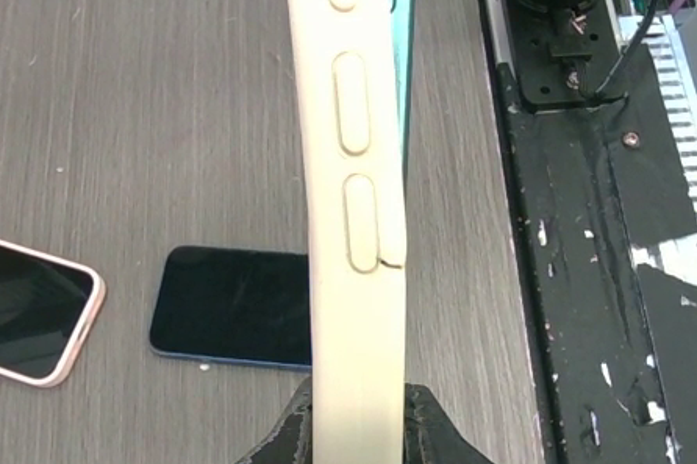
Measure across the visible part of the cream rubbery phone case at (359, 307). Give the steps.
Physical span ≈ 1.2 cm
Opposite edges: (311, 310), (405, 306)
Span in the image = sqrt((405 - 311)^2 + (310 - 306)^2) = 94 px
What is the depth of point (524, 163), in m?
0.438
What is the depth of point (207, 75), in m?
0.469
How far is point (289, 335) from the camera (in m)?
0.394
